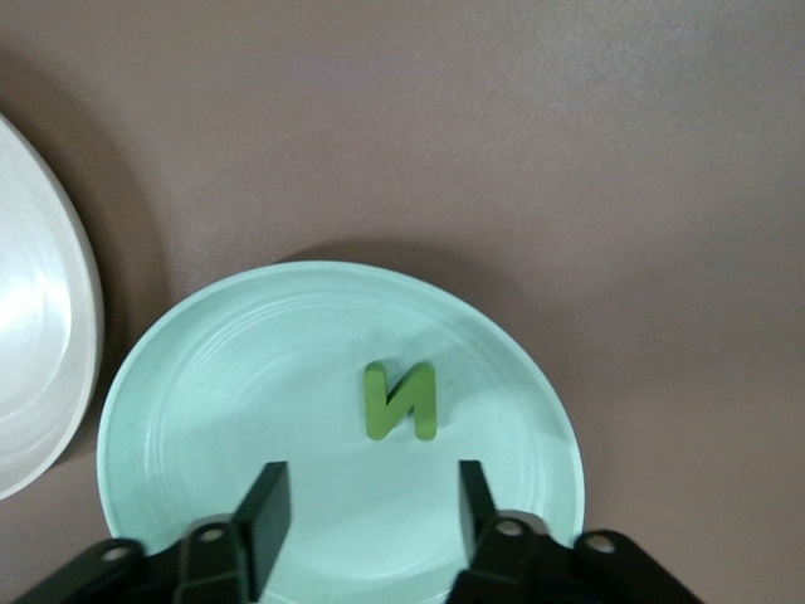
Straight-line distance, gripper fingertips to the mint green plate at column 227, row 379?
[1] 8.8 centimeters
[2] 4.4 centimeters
1

